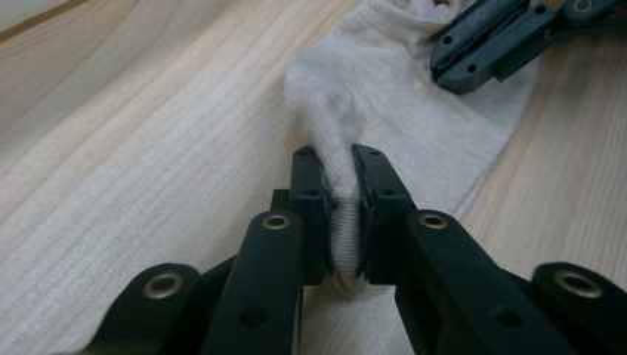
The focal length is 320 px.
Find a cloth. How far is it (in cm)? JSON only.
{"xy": [364, 96], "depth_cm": 12.4}
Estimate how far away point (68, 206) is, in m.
0.098
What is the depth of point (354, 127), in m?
0.113
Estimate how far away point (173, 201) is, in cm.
10.4
